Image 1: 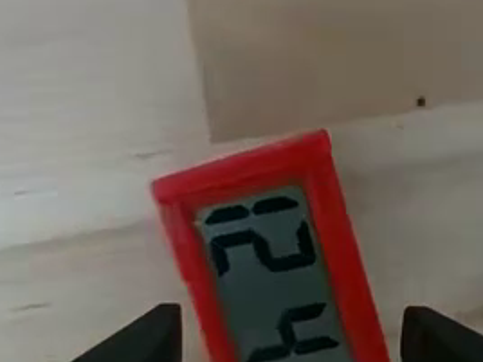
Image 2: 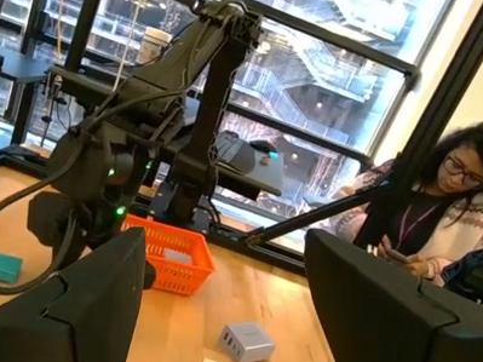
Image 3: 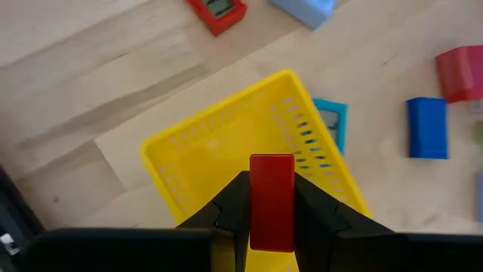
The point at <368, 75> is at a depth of 10.1 inches.
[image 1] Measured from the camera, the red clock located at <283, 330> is 4.4 inches away.
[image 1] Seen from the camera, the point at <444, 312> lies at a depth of 5.0 inches.
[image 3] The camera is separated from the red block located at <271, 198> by 3.4 inches.
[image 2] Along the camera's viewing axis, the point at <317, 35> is 133.6 inches out.
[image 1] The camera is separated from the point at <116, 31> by 5.0 inches.
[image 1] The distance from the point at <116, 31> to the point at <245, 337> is 2.7 inches.
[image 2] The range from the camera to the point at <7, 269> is 17.6 inches.
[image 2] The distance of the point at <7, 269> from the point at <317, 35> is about 132.3 inches.
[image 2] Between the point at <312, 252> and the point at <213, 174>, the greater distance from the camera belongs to the point at <213, 174>.
